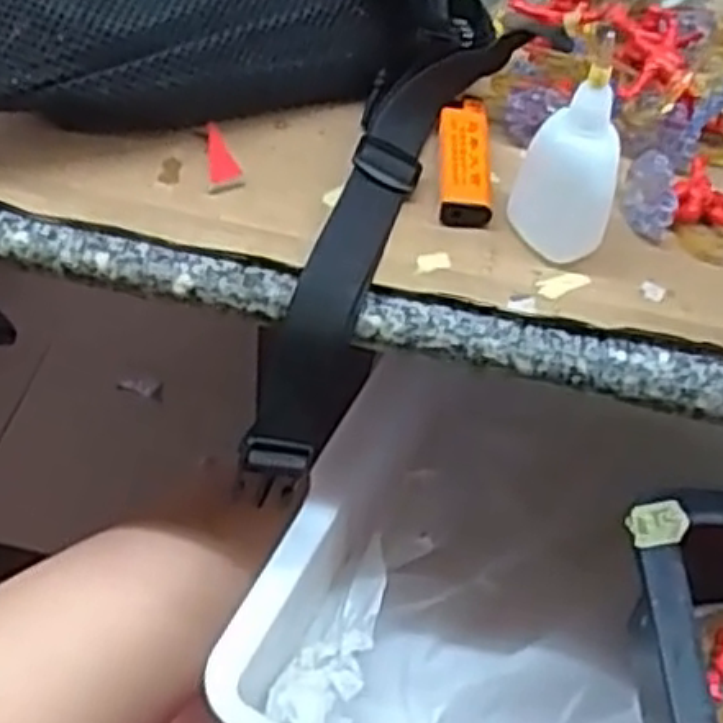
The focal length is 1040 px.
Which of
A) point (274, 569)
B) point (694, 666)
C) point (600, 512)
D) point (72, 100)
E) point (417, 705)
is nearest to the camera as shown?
point (694, 666)

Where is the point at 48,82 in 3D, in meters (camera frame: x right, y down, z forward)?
(-0.133, -0.119, 0.436)

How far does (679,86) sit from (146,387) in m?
0.97

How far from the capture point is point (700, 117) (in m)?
0.48

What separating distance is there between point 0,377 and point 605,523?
2.979 feet

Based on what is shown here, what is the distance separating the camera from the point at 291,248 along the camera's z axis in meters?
0.45

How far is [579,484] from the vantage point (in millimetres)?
672

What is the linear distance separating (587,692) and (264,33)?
0.39 meters

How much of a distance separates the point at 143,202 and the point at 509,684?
1.082 ft

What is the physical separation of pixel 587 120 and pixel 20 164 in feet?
0.84

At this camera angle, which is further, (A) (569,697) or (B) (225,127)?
(A) (569,697)

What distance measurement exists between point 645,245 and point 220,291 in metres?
0.19

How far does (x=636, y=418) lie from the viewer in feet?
2.26

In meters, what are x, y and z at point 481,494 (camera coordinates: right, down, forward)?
(0.075, 0.083, 0.664)

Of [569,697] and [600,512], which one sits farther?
[600,512]

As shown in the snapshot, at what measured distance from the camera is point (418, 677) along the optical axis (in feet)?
1.95

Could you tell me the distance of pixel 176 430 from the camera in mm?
1345

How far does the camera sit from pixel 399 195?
463mm

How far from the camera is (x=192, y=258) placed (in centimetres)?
45.0

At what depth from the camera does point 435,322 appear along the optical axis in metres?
0.44

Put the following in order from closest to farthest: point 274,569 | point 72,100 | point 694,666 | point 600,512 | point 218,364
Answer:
1. point 694,666
2. point 72,100
3. point 274,569
4. point 600,512
5. point 218,364

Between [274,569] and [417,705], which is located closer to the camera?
[274,569]

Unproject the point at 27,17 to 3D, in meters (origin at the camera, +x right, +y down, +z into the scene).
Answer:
(-0.147, -0.151, 0.447)
